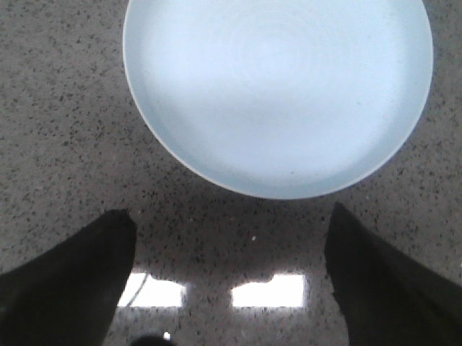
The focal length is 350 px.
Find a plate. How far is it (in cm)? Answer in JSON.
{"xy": [283, 99], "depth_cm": 22.7}
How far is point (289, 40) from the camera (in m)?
0.234
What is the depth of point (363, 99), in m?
0.230
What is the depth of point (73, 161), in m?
0.216
